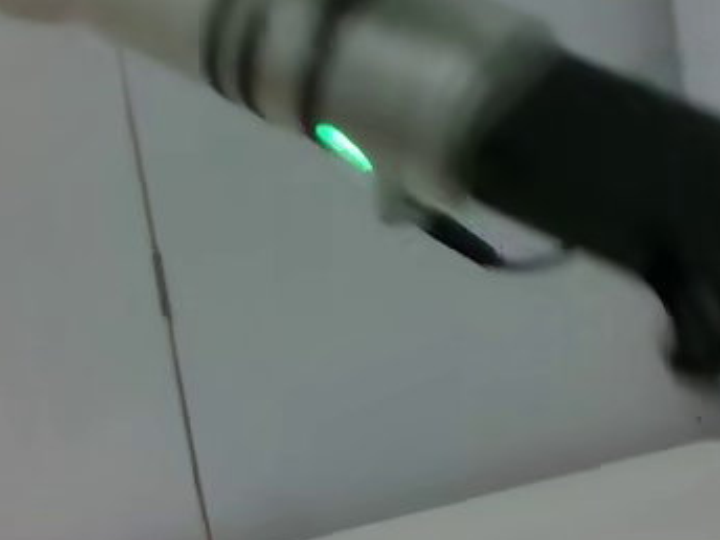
<question>Find the distance between point 478,358 and the camera. Measure in cm.</question>
<answer>85.0</answer>
<question>Would you say point 300,442 sits under 50 centimeters away from the camera?</question>
<answer>No</answer>
<question>Estimate the real-world distance between point 235,308 and point 478,358. Measure in cm.</question>
<answer>16.9</answer>
<question>Please estimate how far point 147,436 lies from point 300,442. Measure in cm.</question>
<answer>9.9</answer>
